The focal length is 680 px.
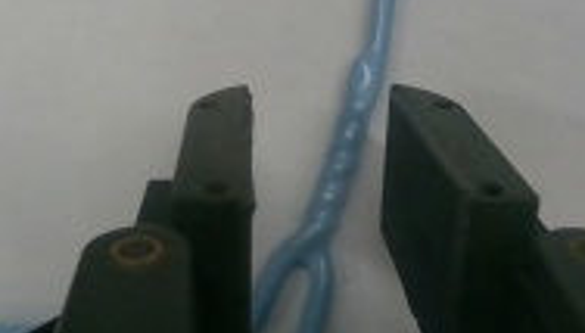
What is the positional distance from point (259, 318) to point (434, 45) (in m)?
0.058

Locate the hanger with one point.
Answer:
[340, 150]

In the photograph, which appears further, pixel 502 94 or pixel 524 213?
pixel 502 94

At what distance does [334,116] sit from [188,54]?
0.101 feet

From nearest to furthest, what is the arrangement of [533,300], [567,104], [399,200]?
[533,300] < [399,200] < [567,104]

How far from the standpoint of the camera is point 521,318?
0.238 feet

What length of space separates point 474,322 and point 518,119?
0.179 feet

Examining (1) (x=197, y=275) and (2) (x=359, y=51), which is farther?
(2) (x=359, y=51)

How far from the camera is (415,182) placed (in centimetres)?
8.4

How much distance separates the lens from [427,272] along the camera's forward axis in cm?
8.1

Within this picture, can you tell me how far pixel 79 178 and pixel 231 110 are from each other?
0.048 metres

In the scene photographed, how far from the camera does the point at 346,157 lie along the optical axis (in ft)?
0.397

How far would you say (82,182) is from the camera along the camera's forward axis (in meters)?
0.126

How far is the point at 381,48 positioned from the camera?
0.124 m

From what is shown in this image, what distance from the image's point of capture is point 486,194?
0.239ft

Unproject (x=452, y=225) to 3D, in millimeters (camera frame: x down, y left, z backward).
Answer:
(6, -17, -73)

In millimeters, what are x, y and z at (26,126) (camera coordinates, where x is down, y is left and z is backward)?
(-8, 52, -129)

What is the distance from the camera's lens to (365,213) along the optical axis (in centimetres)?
12.0
